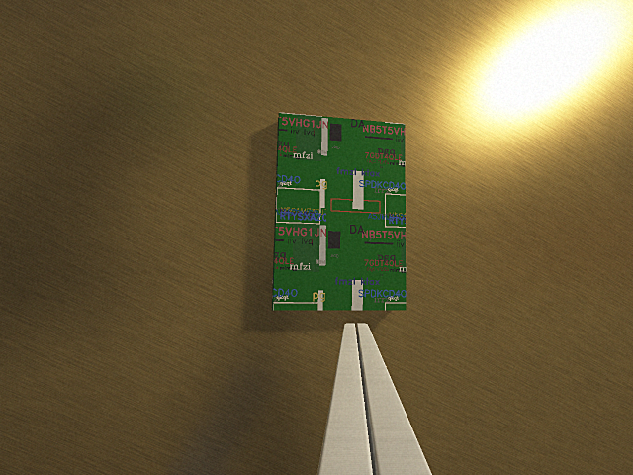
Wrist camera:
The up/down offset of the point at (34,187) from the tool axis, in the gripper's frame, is 0.018 m up.
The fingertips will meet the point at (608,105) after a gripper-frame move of 0.318 m right, 0.066 m up and 0.299 m forward.
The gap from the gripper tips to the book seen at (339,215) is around 0.152 m.
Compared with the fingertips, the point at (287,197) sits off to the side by 0.051 m left.
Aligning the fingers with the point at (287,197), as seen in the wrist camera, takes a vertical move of 0.005 m up.
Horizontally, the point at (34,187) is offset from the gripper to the left.
